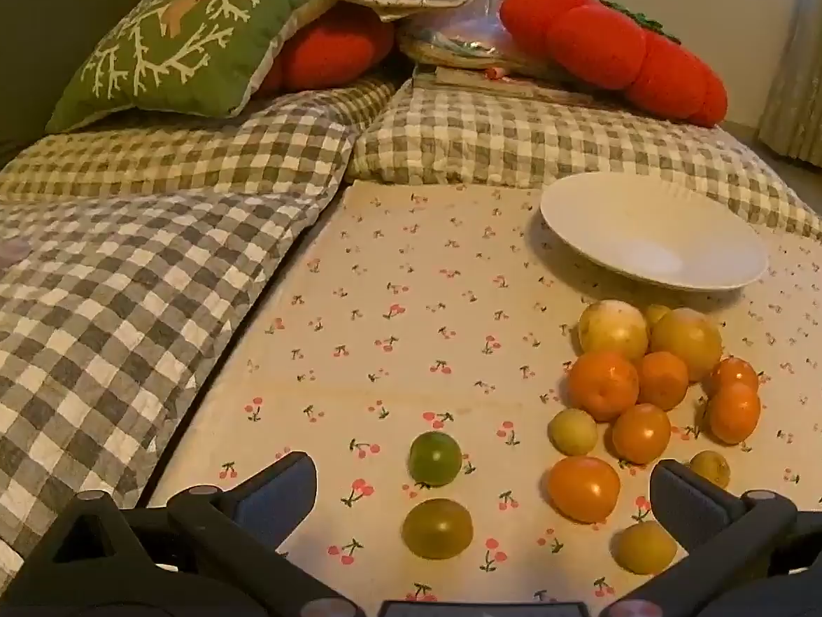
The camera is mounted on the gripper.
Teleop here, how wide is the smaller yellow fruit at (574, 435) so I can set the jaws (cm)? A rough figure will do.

Roughly 3 centimeters.

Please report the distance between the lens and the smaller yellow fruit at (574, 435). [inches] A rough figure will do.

Roughly 11 inches.

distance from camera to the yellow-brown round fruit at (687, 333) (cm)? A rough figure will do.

Roughly 32 centimeters.

